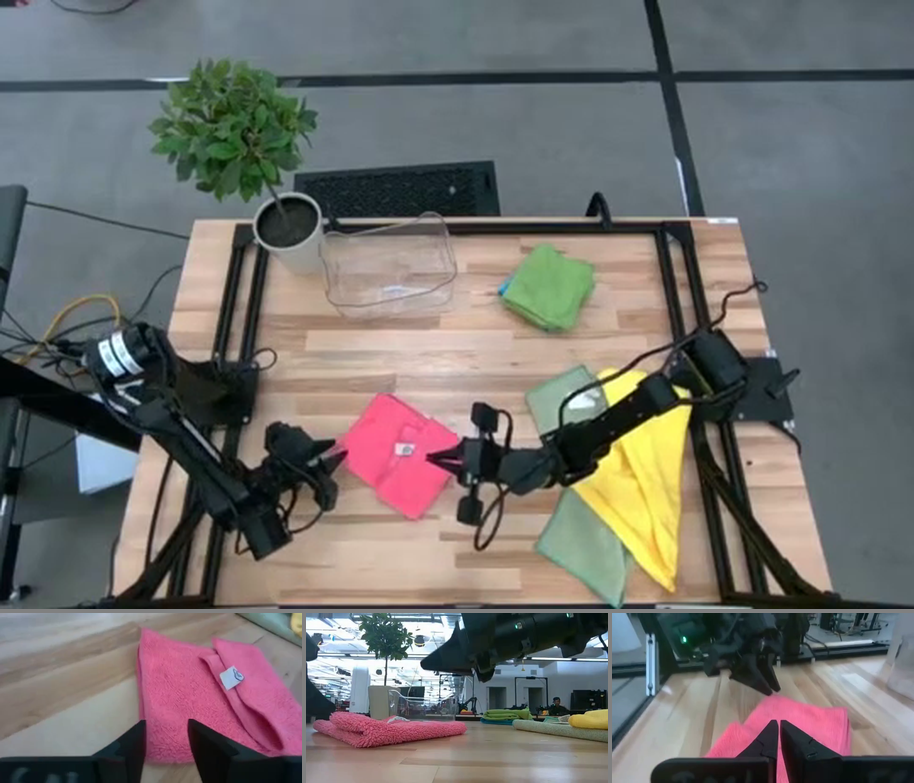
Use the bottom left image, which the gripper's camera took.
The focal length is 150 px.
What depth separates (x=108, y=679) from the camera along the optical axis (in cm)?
15.2

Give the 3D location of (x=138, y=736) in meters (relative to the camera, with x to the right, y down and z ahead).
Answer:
(-0.007, 0.019, 0.076)

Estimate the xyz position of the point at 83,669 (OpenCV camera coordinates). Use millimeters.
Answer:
(-68, -30, 151)

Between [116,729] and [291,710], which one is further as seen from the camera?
[291,710]

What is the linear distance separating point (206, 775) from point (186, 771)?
50 millimetres

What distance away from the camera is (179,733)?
13.3 cm

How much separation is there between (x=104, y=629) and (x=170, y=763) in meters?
0.173

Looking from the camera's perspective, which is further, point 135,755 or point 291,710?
point 291,710

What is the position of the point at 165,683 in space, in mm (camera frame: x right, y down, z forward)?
(14, -17, 162)

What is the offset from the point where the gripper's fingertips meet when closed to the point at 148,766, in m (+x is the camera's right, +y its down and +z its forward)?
(-0.013, 0.033, 0.009)

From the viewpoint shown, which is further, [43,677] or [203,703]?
[203,703]

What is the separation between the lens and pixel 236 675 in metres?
0.183

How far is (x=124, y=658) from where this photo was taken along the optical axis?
0.174 meters

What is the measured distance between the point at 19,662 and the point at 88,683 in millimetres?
63

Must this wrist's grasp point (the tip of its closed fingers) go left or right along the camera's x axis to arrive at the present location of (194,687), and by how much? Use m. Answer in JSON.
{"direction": "right", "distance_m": 0.036}

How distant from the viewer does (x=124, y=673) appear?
0.531ft

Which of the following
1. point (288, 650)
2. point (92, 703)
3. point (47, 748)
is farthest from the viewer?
point (288, 650)

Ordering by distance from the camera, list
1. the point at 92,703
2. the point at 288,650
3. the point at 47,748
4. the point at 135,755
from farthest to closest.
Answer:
1. the point at 288,650
2. the point at 92,703
3. the point at 47,748
4. the point at 135,755

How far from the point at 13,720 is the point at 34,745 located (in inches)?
1.03

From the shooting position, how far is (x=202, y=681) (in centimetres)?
18.0

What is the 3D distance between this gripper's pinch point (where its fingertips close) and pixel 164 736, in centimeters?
2.2

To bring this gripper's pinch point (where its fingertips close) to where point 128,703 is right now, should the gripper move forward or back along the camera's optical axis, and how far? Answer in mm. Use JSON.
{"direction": "forward", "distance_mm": 34}

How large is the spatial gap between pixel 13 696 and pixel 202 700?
6.64 inches

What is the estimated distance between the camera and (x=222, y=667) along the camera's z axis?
7.72 inches

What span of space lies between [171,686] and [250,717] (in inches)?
3.57

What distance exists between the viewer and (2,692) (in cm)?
11.9

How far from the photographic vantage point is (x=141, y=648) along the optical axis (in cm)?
18.0
